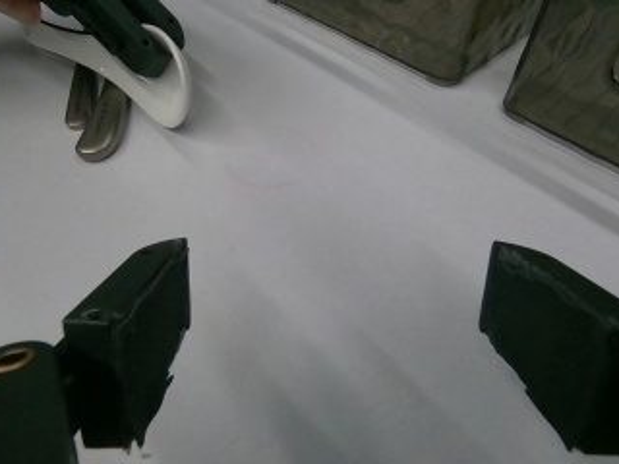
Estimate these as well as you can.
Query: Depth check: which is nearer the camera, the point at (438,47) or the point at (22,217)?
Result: the point at (22,217)
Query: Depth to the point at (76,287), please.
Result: 146 mm
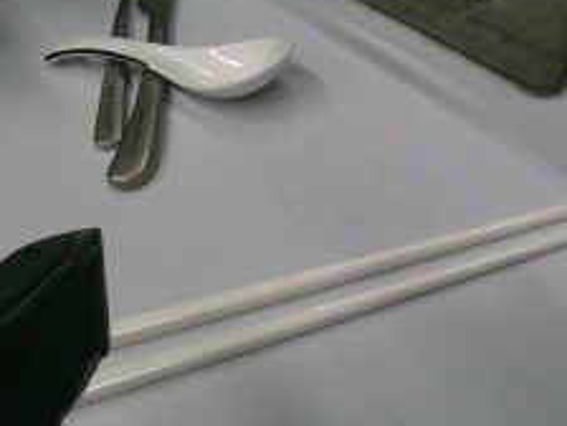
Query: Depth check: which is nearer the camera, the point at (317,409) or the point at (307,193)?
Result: the point at (317,409)
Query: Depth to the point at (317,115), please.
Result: 233 mm
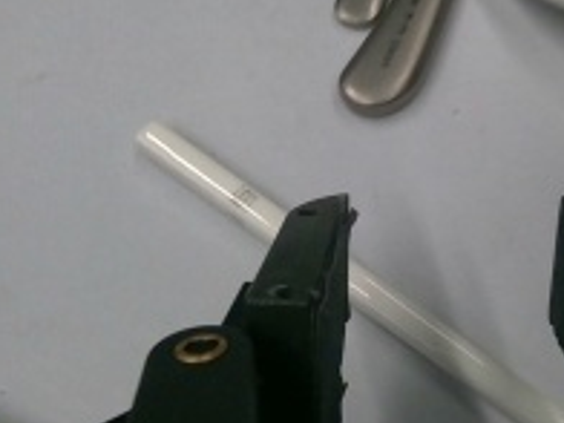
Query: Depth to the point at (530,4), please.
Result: 156 mm
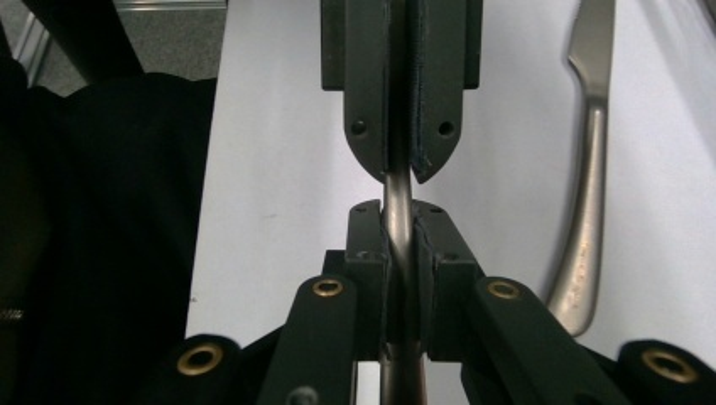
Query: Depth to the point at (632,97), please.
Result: 185 mm
